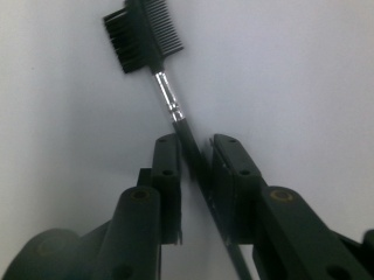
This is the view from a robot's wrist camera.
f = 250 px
the depth at the small black comb brush at pixel column 142, row 35 in cm? Tell me briefly. About 9.7 cm.
Quick sanity check: the spot at pixel column 191, row 55 more than 20 cm out from the camera? Yes or no? No
How far apart, point to point, are the spot at pixel column 2, row 64 and the spot at pixel column 179, row 18 in cm? Tell me briefly. Close to 7.6 cm.
From the camera, how far is the spot at pixel column 2, row 64 in cm? Answer in a sentence. Its depth is about 10.1 cm.
How far would I have to move to get from the spot at pixel column 275, row 145 to the small black comb brush at pixel column 142, row 35 in a straight line in cm? Answer in a sentence. It comes to 7.0 cm.
Report the depth value at the spot at pixel column 275, row 145. Give it in cm. Tell me briefly. Looks like 10.9 cm.
distance from camera to the spot at pixel column 134, row 183 in cm? Tell me briefly. Approximately 11.1 cm.
